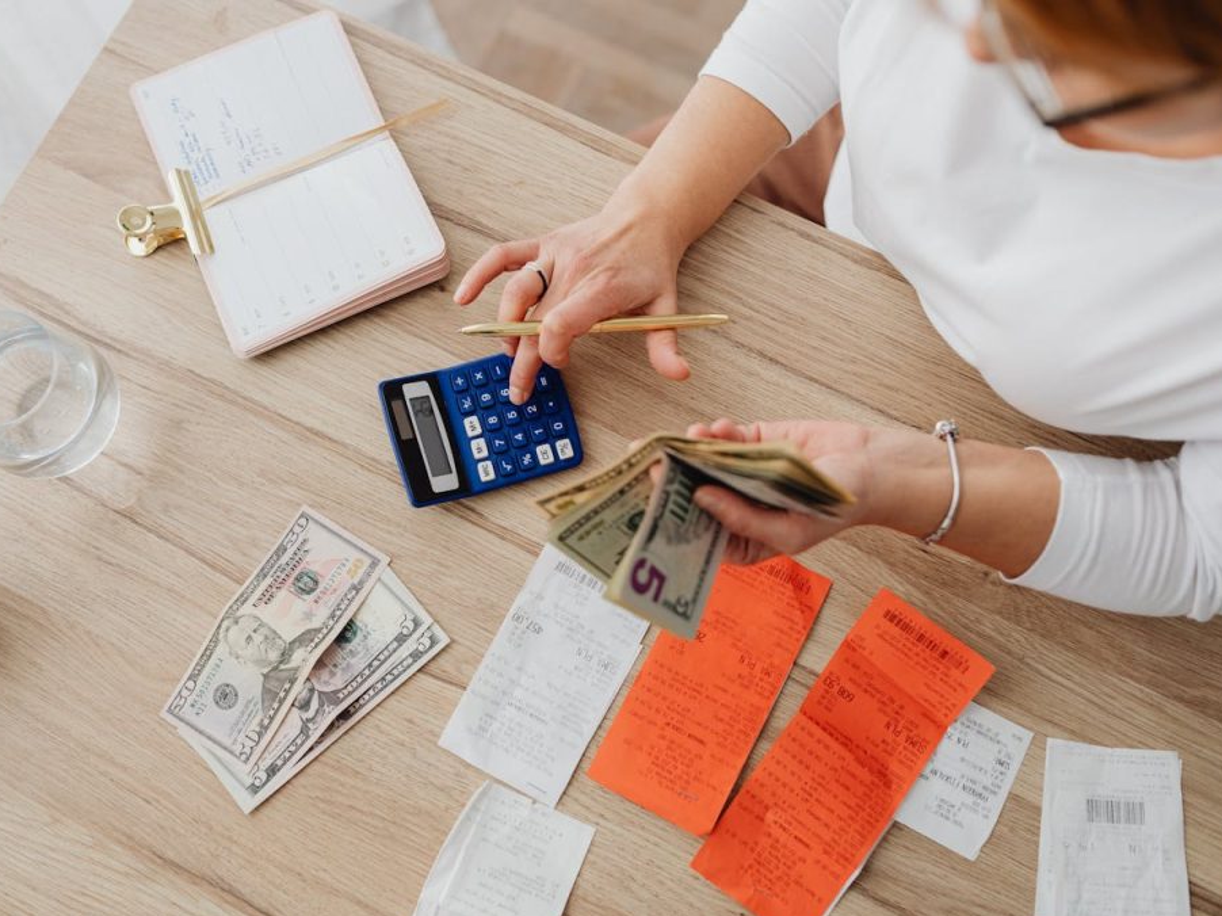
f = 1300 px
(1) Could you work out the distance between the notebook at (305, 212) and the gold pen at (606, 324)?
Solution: About 21.2 cm, straight-line.
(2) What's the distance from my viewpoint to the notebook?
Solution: It's roughly 84.7 cm from the lens.
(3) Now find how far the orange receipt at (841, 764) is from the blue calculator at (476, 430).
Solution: About 30.2 cm apart.
